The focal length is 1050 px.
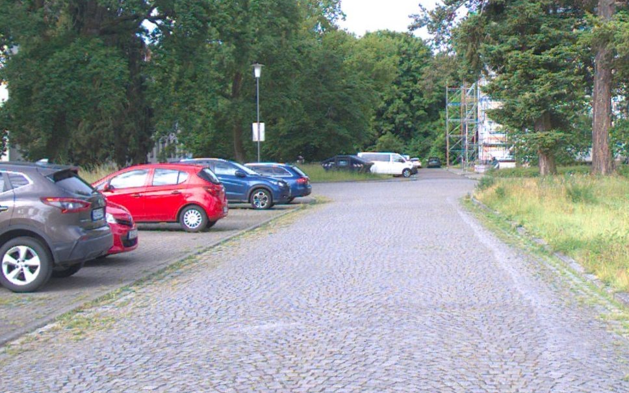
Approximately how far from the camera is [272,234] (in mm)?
23397

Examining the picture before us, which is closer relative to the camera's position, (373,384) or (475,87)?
(373,384)

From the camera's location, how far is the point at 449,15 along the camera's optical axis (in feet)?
164

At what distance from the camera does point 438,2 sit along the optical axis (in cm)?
4701

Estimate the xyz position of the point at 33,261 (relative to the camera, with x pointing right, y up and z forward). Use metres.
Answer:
(-3.53, -0.78, 13.88)

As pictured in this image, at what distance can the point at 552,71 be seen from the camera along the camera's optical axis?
148 feet

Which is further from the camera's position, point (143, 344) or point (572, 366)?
point (143, 344)

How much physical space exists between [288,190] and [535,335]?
1015 inches

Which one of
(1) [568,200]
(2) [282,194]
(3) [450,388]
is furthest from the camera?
(2) [282,194]

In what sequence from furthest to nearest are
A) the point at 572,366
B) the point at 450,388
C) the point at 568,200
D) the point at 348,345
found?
the point at 568,200
the point at 348,345
the point at 572,366
the point at 450,388

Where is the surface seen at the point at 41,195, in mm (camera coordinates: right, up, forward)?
(-3455, 20, 13989)

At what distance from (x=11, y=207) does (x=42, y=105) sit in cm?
3948

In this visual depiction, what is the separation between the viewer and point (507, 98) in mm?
45214

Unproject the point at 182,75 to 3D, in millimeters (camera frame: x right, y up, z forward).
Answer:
(-6745, 5931, 55090)

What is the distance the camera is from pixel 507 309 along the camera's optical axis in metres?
11.0

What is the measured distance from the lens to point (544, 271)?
14683 mm

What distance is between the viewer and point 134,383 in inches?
311

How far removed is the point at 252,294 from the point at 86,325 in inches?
83.3

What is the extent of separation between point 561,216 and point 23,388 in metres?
16.3

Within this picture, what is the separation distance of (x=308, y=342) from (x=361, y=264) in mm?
6590

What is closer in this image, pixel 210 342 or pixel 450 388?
pixel 450 388

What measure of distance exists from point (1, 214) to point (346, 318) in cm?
543

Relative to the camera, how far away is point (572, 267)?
1484 cm
